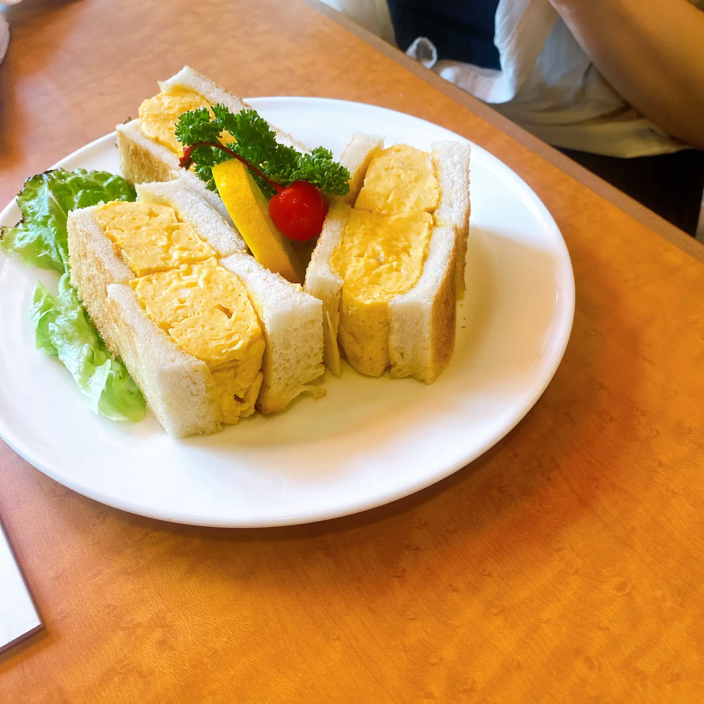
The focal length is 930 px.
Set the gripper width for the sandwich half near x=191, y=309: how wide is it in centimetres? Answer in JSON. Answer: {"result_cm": 6.6}
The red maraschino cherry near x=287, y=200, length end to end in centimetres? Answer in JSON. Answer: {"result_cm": 6.3}
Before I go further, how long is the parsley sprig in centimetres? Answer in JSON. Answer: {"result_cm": 7.6}
